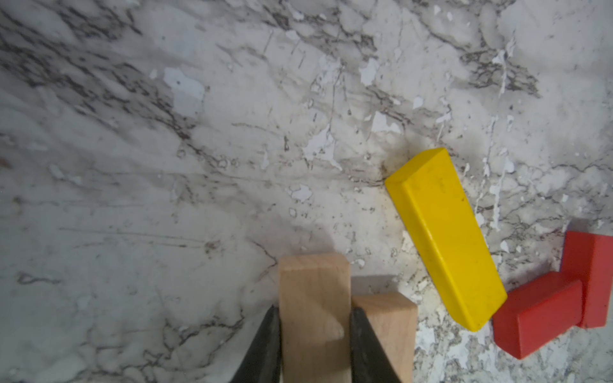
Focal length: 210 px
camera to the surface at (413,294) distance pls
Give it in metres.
0.12
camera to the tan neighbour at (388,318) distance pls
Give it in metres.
0.09
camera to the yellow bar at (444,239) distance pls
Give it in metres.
0.11
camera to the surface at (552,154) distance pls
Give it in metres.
0.15
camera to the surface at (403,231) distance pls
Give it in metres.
0.12
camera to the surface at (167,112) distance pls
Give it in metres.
0.08
